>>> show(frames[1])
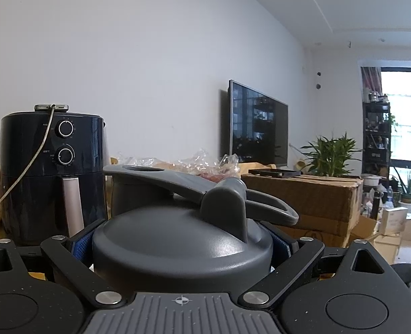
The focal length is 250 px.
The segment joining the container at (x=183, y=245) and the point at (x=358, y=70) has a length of 3.56 metres.
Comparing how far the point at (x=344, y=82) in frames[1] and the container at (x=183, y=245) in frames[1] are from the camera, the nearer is the container at (x=183, y=245) in frames[1].
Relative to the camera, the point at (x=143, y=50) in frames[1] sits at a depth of 1.13 metres.
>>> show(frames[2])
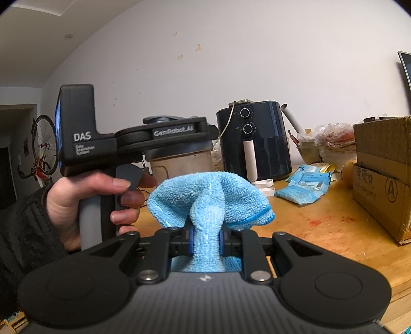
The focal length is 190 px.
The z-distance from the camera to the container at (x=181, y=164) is 0.24 metres.
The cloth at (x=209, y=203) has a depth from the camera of 0.11 metres.
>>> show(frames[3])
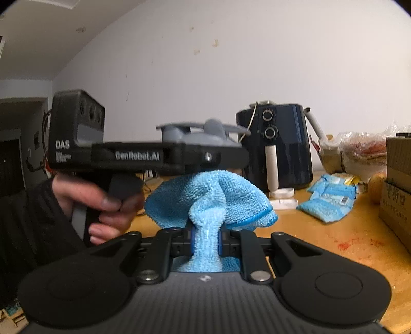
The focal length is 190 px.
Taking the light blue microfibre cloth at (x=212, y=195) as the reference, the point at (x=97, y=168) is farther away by 0.03 metres.
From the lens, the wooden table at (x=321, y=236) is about 0.29 metres away.
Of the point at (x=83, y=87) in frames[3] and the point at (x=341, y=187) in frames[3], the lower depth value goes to the point at (x=341, y=187) in frames[3].
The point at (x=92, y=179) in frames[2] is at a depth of 0.16 metres.
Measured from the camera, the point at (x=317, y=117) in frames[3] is 0.89 metres away.
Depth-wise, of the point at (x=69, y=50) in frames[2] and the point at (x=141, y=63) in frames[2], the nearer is the point at (x=141, y=63) in frames[2].
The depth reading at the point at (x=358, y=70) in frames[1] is 2.68 metres.
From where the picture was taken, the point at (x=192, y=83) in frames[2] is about 1.16 metres away.
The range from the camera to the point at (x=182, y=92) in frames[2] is 1.20 metres.
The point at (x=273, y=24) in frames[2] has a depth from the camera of 0.89 metres.
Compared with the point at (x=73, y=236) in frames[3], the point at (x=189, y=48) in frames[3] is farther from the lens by 0.93 metres.
